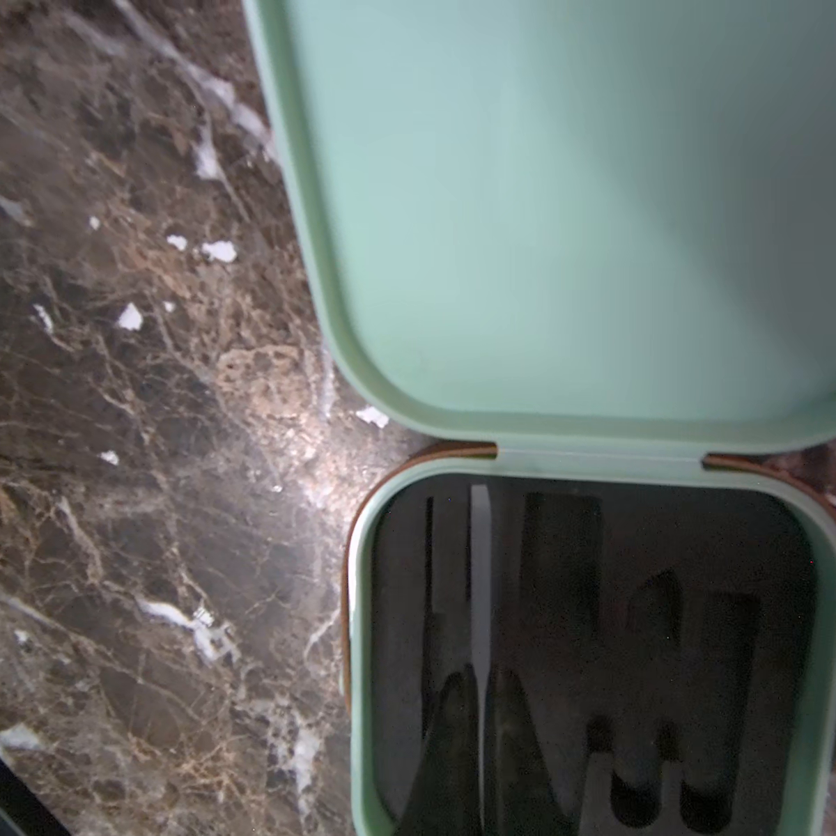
How far is the mint-green hinged plastic case located at (834, 651) from the end effector fingertips? approx. 8.7 cm
To get the tool pointing straight at the hinge located at (599, 456), which way do I go and by how much? right: 2.9 cm, then up: 3.3 cm
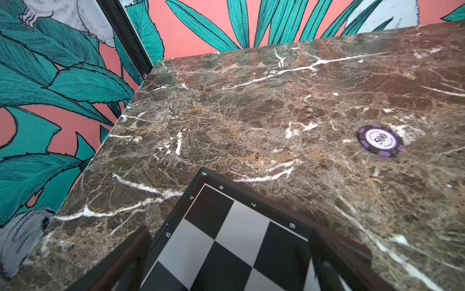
How far is the purple poker chip from the end effector fingertips? approx. 19.4 cm
To get the tool pointing straight at the checkered board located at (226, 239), which way do I go and by how much? left: 0.1 cm, then down: 3.0 cm
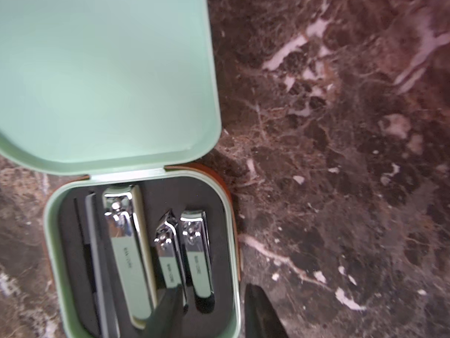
How far is the mint-green case located at (52, 238) from the end effector fingertips? approx. 10.5 cm
